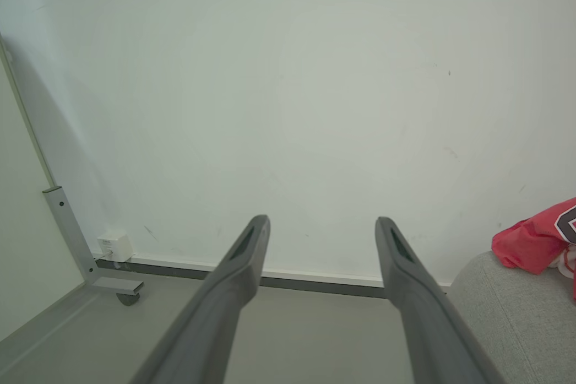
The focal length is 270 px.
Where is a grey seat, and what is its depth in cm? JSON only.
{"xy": [548, 341], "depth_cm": 26.8}
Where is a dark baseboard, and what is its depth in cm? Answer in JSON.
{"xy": [271, 282], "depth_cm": 85.9}
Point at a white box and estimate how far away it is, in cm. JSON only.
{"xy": [117, 249], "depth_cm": 89.0}
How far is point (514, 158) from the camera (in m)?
0.569
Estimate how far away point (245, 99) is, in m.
0.643
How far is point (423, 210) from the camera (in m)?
0.661
